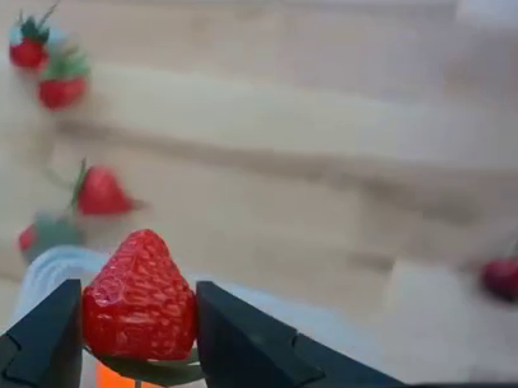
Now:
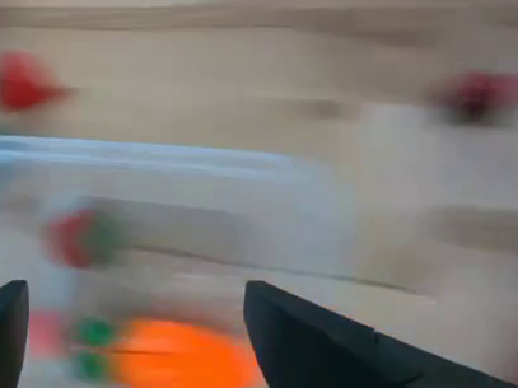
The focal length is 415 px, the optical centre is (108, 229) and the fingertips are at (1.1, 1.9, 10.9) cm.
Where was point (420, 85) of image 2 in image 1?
[456, 258]
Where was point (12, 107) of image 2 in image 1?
[86, 212]
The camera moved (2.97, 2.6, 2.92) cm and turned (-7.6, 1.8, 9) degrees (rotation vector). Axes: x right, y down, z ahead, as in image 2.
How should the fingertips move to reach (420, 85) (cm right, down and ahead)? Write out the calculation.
In image 1: (456, 258)
Lens distortion: small
Corrected for the turn = (456, 258) rotated by (7.6, -1.8, -9) degrees = (433, 150)
Parallax in y = 150 - 85 = 65 px
Pixels from centre = 150 - 229 = -79 px
Depth = (focal length × move down - pixels from centre × move ahead) / parallax = (415 × 2.6 - (-79) × 2.92) / 65 = (1079 - (-230.68)) / 65 = 1309.68 / 65 = 20.1 cm
Right of the camera ≈ 15.3 cm
Down from the camera ≈ -7.1 cm
From the fingertips = (right, down, depth) - fingertips = (15.3, -7.1, 20.1) - (1.1, 1.9, 10.9) = (14.2, -9.0, 9.2) cm
Between the fingers? no
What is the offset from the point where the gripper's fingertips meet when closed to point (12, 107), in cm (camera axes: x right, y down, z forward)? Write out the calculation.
In image 1: (86, 212)
Lens distortion: small
Corrected for the turn = (86, 212) rotated by (7.6, -1.8, -9) degrees = (66, 161)
Parallax in x = 66 - 12 = 54 px
Pixels from centre = 66 - 108 = -42 px
Depth = (focal length × move right - pixels from centre × move ahead) / parallax = (415 × 2.97 - (-42) × 2.92) / 54 = (1232.55 - (-122.64)) / 54 = 1355.19 / 54 = 25.1 cm
Right of the camera = (x - centre x) × depth / focal length = (12 - 108) × 25.1 / 415 = -5.8 cm
Down from the camera = (y - centre y) × depth / focal length = (107 - 229) × 25.1 / 415 = -7.4 cm
From the fingertips = (right, down, depth) - fingertips = (-5.8, -7.4, 25.1) - (1.1, 1.9, 10.9) = (-6.9, -9.3, 14.2) cm
Between the fingers? no
